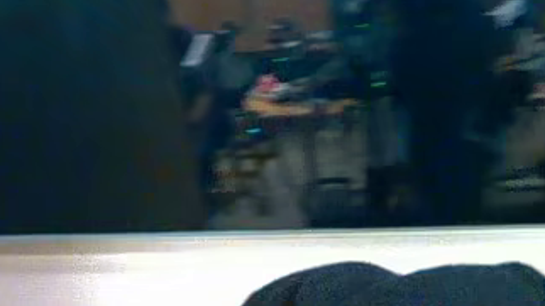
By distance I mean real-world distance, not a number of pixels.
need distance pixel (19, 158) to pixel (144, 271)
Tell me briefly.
roughly 35.1 centimetres
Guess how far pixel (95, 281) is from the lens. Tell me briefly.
I'd estimate 73.8 centimetres.
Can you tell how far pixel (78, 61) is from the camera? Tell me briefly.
87.5 centimetres or so.
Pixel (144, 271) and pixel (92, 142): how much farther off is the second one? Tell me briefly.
20.6 centimetres more distance.
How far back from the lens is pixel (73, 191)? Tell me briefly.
About 94.9 centimetres.
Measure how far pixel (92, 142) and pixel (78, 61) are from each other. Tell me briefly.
approx 12.9 centimetres
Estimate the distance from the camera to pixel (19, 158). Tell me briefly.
It's about 92.9 centimetres away.
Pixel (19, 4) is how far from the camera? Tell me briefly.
It's roughly 84.7 centimetres from the lens.
